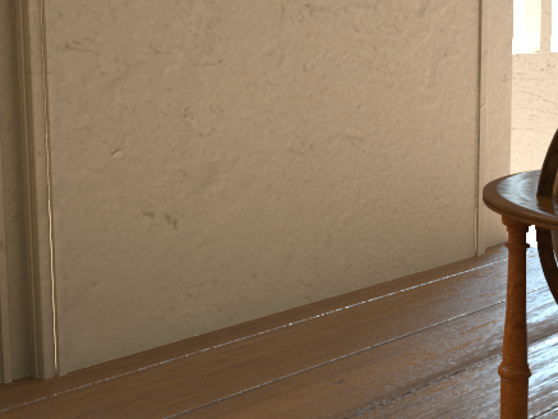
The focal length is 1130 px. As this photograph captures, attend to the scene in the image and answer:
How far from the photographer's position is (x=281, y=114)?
5.49m

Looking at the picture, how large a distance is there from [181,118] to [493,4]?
8.72ft

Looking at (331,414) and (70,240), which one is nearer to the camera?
(331,414)

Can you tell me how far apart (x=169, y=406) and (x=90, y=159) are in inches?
43.0

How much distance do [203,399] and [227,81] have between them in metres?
1.56

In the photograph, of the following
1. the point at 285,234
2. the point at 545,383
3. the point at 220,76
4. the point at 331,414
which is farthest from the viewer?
the point at 285,234

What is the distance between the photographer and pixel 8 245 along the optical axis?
4571mm

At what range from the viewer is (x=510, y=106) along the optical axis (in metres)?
7.11

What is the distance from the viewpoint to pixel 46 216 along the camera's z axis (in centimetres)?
458

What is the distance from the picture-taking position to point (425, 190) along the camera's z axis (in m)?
6.41

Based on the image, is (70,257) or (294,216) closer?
(70,257)

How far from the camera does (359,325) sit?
5.38m

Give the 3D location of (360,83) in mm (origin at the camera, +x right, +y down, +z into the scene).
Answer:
(428, -658, 5893)

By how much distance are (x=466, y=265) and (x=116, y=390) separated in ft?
9.03

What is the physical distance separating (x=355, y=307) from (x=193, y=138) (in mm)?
1274

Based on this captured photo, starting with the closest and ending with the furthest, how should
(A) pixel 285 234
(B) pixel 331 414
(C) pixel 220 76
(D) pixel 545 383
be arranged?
1. (B) pixel 331 414
2. (D) pixel 545 383
3. (C) pixel 220 76
4. (A) pixel 285 234

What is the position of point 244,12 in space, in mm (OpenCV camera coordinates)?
(-159, -915, 5234)

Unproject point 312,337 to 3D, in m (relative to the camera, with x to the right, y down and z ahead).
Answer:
(0.15, 0.59, 5.19)

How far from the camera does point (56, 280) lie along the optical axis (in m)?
4.63

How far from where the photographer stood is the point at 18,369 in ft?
15.3

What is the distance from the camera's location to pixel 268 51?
5.38 metres

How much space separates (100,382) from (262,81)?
5.39ft

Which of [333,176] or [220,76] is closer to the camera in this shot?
[220,76]
